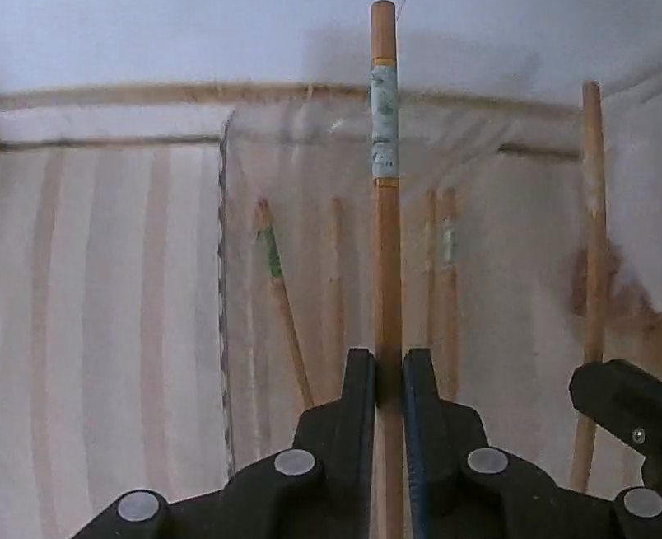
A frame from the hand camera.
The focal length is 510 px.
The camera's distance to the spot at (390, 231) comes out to 13.5 cm.
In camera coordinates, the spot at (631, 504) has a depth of 6.2 cm.
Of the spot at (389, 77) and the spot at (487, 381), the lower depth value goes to the spot at (389, 77).
